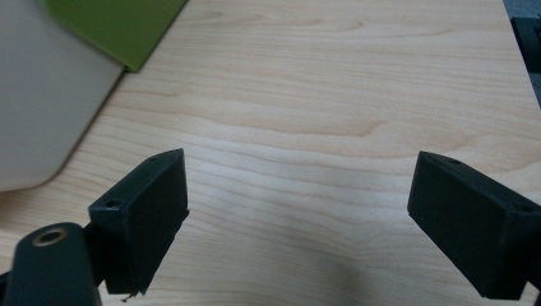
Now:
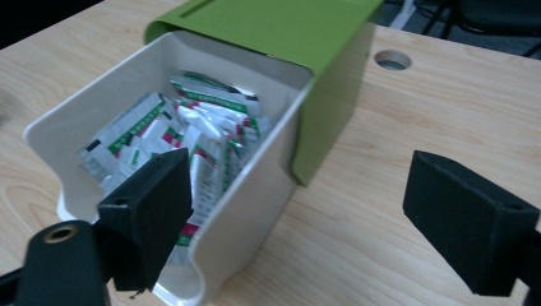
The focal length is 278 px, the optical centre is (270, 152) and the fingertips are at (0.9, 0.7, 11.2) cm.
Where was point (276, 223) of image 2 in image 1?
[97, 118]
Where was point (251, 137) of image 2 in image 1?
out of view
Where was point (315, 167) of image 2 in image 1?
[149, 50]
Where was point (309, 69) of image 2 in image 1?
out of view
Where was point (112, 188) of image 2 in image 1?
out of view
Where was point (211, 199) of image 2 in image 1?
out of view
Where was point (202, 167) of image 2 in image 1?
out of view
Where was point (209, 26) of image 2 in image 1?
out of view
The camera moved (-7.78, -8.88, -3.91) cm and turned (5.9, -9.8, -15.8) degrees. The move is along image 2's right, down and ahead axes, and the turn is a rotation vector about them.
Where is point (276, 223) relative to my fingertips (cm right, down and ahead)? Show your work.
Match in image 1: (97, 118)
Lens distortion: small
With the camera's turn undone = (97, 118) rotated by (-5.9, 9.8, 15.8) degrees = (169, 113)
Parallax in y = 113 - 223 = -110 px
Pixels from centre = 113 - 152 = -39 px
Depth = (focal length * move down - pixels from centre * move ahead) / parallax = (278 * (-8.88) - (-39) * (-3.91)) / (-110) = (-2468.64 - 152.49) / (-110) = -2621.13 / (-110) = 23.8 cm
Right of the camera = (x - centre x) * depth / focal length = (276 - 270) * 23.8 / 278 = 0.5 cm
Down from the camera = (y - centre y) * depth / focal length = (223 - 152) * 23.8 / 278 = 6.1 cm
Offset = (right, down, depth) - fingertips = (0.5, 6.1, 23.8) - (0.9, 0.7, 11.2) = (-0.4, 5.4, 12.6) cm
Between the fingers? no
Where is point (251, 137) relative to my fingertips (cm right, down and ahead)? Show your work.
Match in image 1: out of view, so can't triangulate
Depth: about 21.3 cm
Right of the camera = (x - centre x) * depth / focal length = (251 - 270) * 21.3 / 278 = -1.5 cm
Down from the camera = (y - centre y) * depth / focal length = (137 - 152) * 21.3 / 278 = -1.1 cm
Offset = (right, down, depth) - fingertips = (-1.5, -1.1, 21.3) - (0.9, 0.7, 11.2) = (-2.4, -1.8, 10.1) cm
Between the fingers? no
